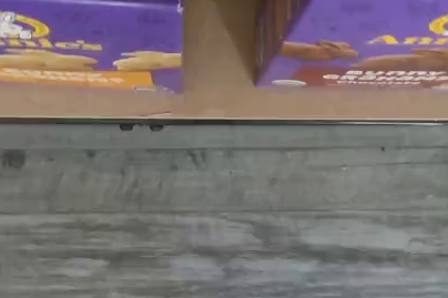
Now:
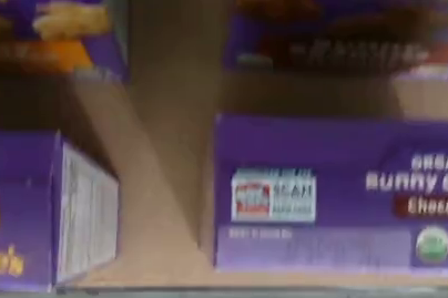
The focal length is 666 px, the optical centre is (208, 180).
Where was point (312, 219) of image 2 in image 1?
out of view
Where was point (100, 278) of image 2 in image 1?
[165, 110]
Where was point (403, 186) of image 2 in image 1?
out of view
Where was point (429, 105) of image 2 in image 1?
out of view
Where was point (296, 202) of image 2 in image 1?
out of view
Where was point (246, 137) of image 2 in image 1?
out of view
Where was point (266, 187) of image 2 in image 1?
out of view
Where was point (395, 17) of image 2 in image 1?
out of view
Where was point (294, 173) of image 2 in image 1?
out of view
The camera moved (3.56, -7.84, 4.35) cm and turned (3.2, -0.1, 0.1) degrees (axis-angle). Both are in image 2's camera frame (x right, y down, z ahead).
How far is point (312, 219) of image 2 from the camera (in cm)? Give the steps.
In image 1: out of view, so can't triangulate
Depth by eye ~ 19.4 cm
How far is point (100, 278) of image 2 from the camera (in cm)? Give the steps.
In image 1: (165, 110)
Lens distortion: small
Corrected for the turn = (165, 110) rotated by (-3.2, 0.1, -0.1) degrees = (166, 148)
Disparity in y = 148 - 278 = -130 px
Pixels from centre = 148 - 180 = -32 px
Depth = (focal length * move down - pixels from centre * move ahead) / disparity = (666 * (-7.84) - (-32) * 4.35) / (-130) = (-5221.44 - (-139.2)) / (-130) = -5082.24 / (-130) = 39.1 cm
